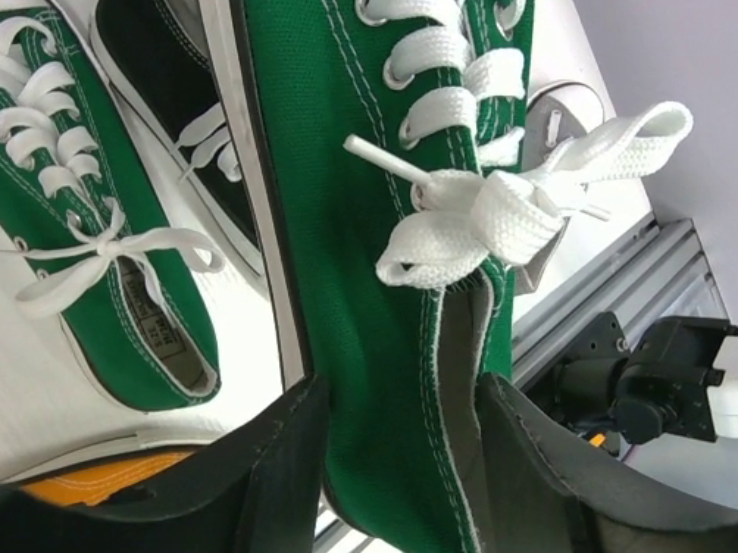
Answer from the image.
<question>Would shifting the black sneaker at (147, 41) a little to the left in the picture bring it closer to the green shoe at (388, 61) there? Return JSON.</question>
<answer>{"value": "no"}</answer>
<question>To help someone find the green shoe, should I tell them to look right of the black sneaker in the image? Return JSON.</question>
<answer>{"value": "yes"}</answer>
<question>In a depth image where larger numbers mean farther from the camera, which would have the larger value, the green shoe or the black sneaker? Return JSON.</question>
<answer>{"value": "the black sneaker"}</answer>
